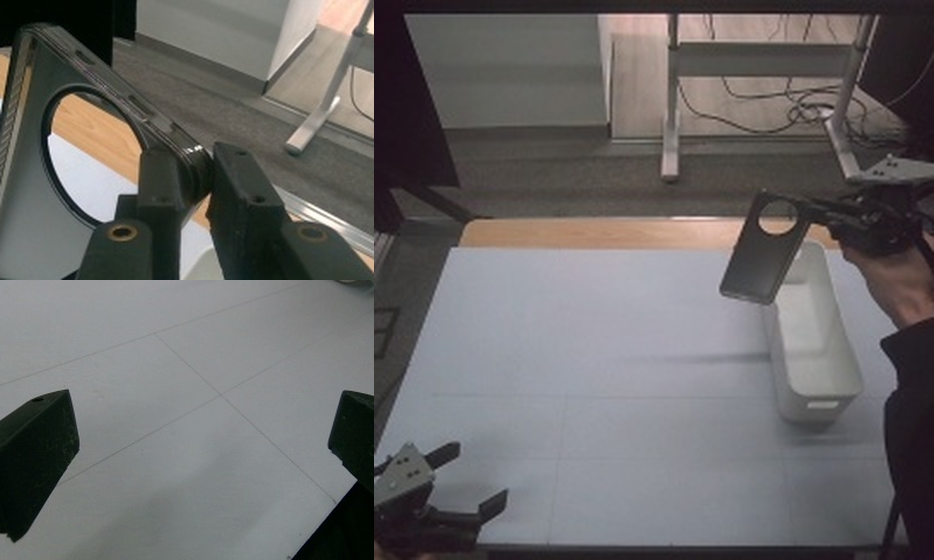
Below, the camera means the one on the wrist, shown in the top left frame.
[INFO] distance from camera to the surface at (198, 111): 166.2cm.
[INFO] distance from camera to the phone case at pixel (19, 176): 15.2cm.
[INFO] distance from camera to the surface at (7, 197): 15.8cm.
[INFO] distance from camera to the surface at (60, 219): 14.7cm.
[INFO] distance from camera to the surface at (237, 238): 7.8cm.
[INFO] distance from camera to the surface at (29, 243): 16.1cm.
